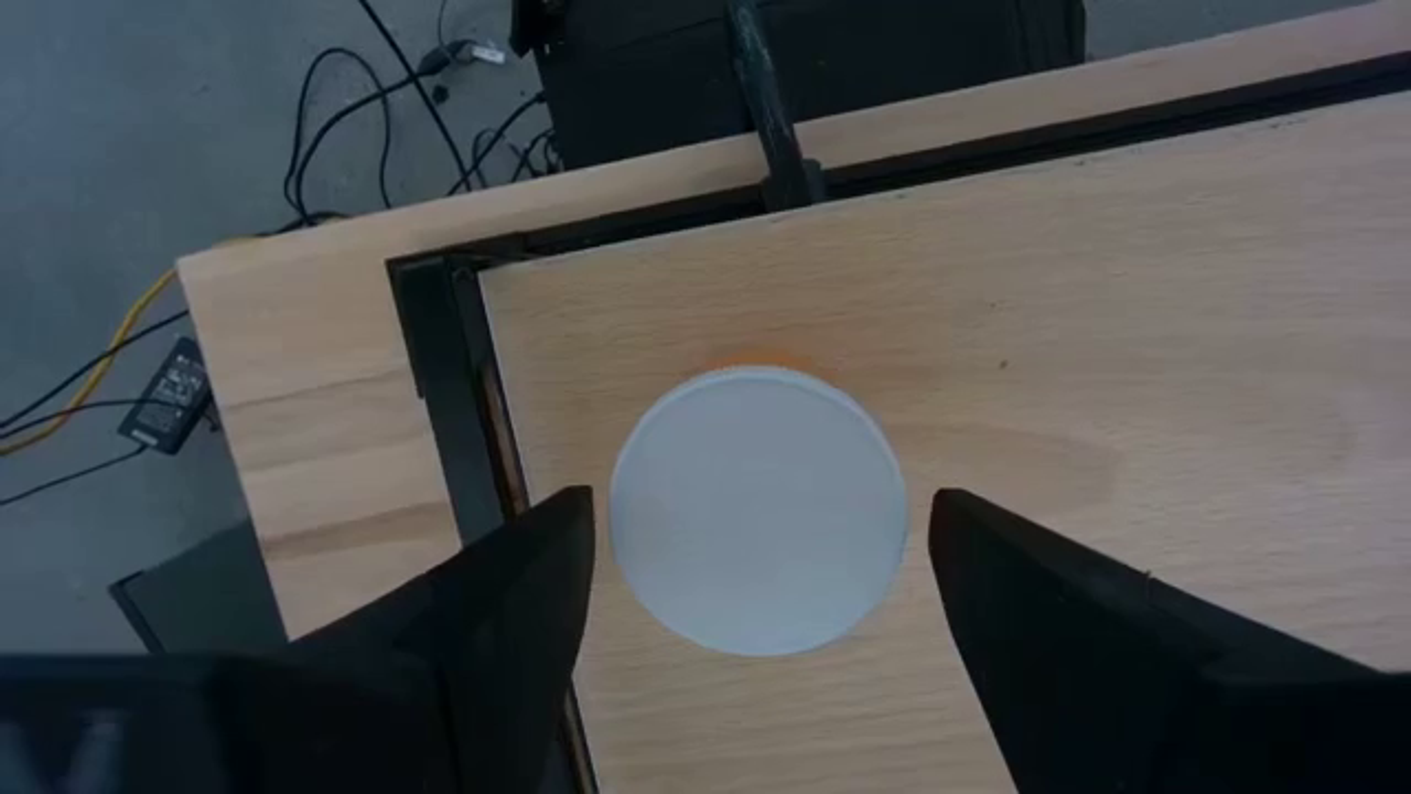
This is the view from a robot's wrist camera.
the white cap, width
41 mm
